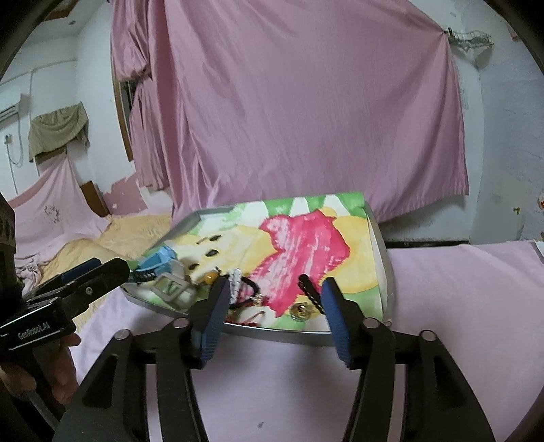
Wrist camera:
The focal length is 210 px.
Operator: Of point (x=266, y=227) and the trinkets at (x=238, y=289), which lies nearer to the camera? If something is missing from the image, reply n/a.
Robot: The closer one is the trinkets at (x=238, y=289).
